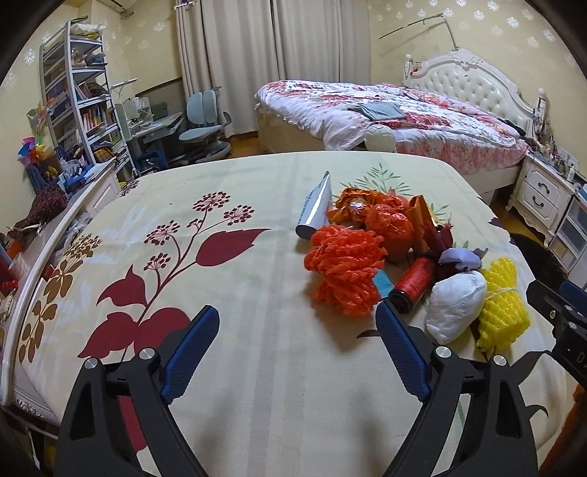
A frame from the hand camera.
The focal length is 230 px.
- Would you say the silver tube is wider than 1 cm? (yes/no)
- yes
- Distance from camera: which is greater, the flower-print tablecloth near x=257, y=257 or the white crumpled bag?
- the flower-print tablecloth
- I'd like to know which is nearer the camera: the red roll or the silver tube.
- the red roll
